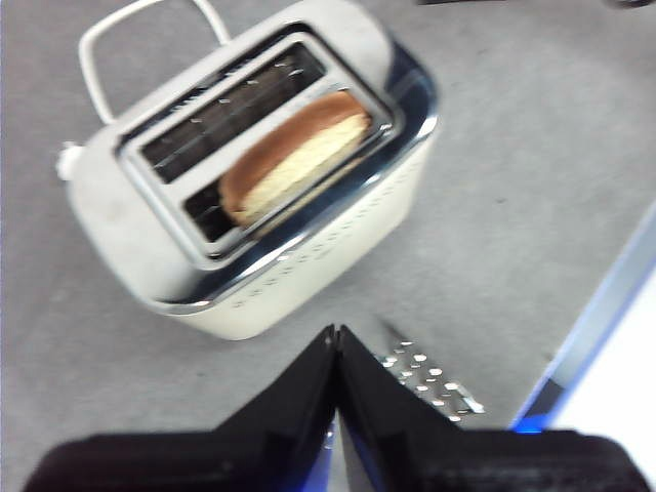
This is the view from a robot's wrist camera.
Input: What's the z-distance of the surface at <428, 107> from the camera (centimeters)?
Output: Its depth is about 32.3 cm.
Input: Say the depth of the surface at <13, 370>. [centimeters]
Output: About 45.4 cm from the camera.
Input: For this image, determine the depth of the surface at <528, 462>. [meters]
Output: Looks like 0.052 m.
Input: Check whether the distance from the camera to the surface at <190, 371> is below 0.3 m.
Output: no
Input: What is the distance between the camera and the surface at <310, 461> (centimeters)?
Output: The surface at <310, 461> sits about 8.6 cm away.
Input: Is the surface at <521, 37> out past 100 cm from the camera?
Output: no
